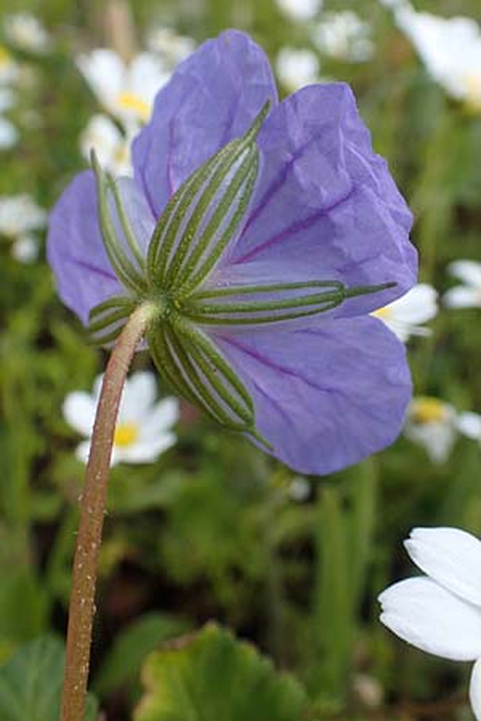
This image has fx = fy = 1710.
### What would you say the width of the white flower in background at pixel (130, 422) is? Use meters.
Approximately 0.021 m.

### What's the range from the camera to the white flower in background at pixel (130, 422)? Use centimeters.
Approximately 33.4 cm.

